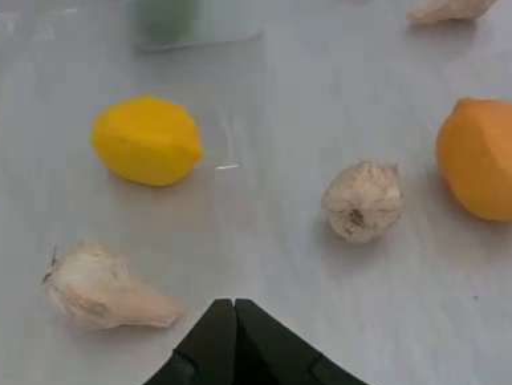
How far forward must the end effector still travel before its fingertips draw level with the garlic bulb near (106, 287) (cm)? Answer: 8.3
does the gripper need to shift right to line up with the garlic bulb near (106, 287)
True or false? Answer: False
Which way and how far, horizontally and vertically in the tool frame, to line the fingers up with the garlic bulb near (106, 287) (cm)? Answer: left 5.2, down 3.5
